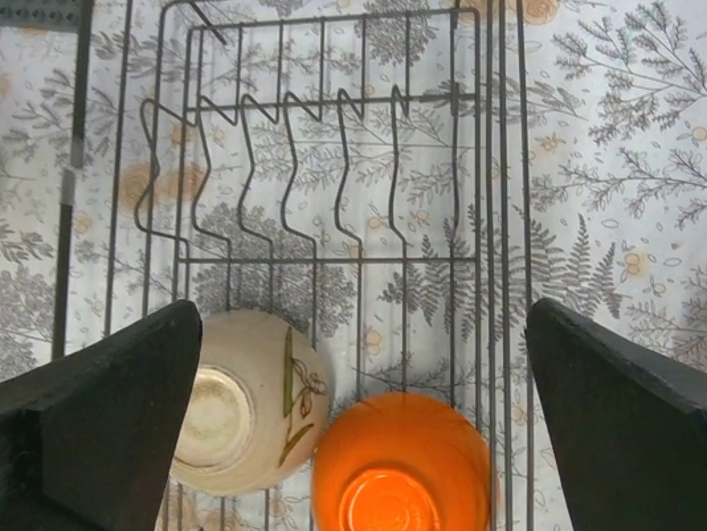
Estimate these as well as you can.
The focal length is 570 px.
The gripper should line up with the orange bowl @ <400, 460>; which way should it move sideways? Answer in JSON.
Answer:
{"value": "right"}
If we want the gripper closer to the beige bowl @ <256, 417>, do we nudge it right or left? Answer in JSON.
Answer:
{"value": "left"}
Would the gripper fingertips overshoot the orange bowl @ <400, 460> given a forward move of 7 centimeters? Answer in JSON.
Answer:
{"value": true}
